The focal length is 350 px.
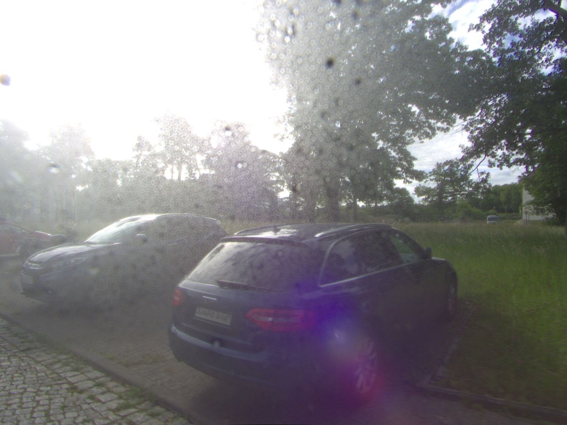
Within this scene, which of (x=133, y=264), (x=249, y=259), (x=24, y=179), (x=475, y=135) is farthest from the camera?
(x=24, y=179)

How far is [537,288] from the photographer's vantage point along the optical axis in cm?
544

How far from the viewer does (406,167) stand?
28504mm

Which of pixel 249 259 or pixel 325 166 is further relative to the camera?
pixel 325 166

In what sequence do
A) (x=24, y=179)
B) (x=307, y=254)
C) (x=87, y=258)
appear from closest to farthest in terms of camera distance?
(x=307, y=254) < (x=87, y=258) < (x=24, y=179)

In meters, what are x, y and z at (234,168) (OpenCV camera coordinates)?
(-9.65, -8.32, 68.29)

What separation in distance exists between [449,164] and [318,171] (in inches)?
346

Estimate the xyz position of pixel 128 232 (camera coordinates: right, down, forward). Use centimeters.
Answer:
(-320, 40, 701)

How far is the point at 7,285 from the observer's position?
25.0ft

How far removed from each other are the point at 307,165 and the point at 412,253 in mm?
20562

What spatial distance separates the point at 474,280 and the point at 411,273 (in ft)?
11.2

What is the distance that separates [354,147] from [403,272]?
30482 mm

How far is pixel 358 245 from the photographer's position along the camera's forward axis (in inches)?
131

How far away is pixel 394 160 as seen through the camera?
96.9ft

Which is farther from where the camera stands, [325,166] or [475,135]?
[325,166]

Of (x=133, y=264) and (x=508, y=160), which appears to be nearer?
(x=133, y=264)

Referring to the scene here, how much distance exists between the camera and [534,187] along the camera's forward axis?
3887 centimetres

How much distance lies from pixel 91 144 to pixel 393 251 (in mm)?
63965

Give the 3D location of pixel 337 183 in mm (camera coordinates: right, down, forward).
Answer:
(4993, -2558, 32957)

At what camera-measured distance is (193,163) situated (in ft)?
214

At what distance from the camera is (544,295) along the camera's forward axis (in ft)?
17.0

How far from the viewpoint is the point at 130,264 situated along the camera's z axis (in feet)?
19.8

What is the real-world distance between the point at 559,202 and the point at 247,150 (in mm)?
42012
